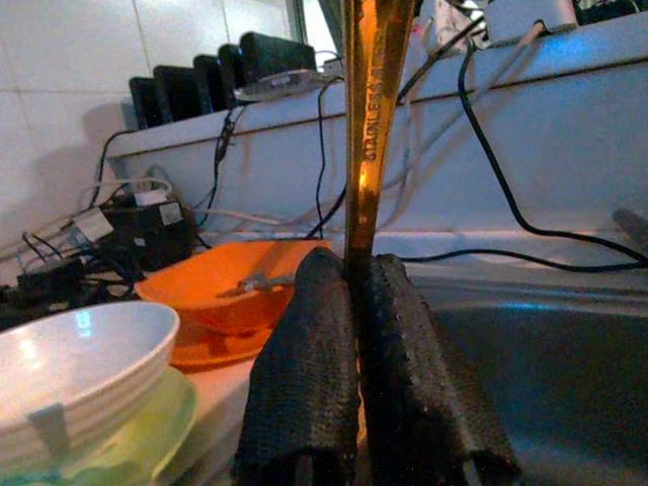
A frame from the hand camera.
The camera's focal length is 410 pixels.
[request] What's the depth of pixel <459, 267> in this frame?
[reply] 46.2 cm
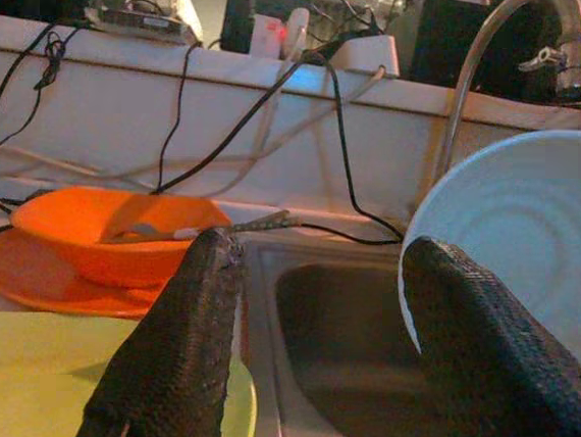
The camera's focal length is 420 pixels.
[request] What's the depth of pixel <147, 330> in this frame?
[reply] 6.7 cm
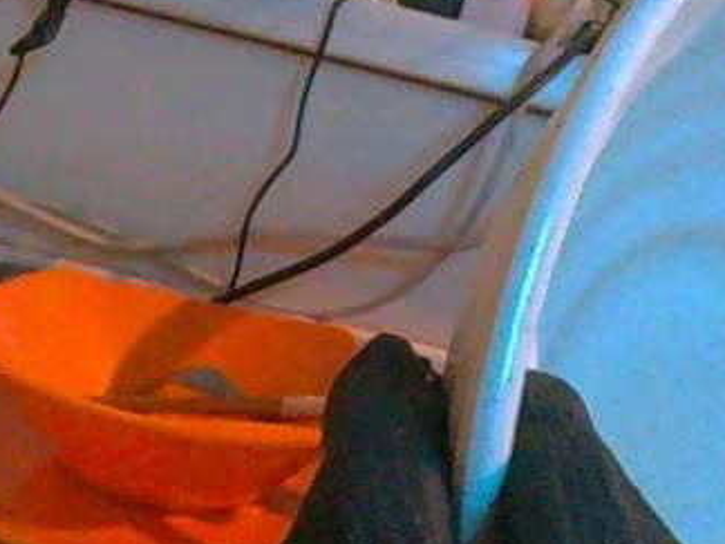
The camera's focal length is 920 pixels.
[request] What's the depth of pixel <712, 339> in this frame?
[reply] 14.2 cm
